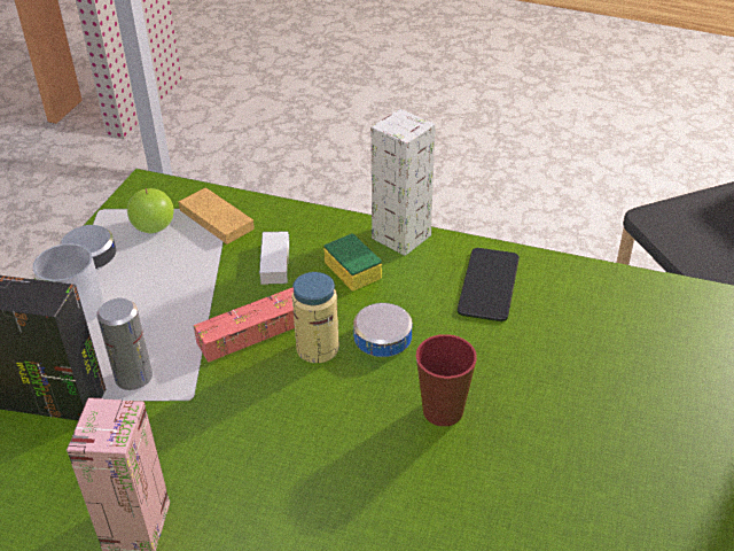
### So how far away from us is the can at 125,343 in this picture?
1.25 metres

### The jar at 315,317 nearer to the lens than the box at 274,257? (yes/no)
Yes

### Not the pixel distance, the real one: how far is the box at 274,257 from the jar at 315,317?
0.24 metres

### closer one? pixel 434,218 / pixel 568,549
Pixel 568,549

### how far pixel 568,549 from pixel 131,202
0.88 metres

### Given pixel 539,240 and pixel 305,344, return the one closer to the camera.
Pixel 305,344

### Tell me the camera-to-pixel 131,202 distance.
1.54 metres

